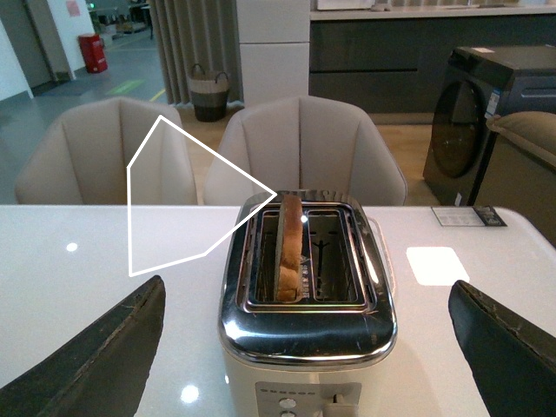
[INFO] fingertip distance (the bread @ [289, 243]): 21.8 centimetres
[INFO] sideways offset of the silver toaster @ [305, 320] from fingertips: right: 1.4 centimetres
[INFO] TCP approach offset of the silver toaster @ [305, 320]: 12.4 centimetres
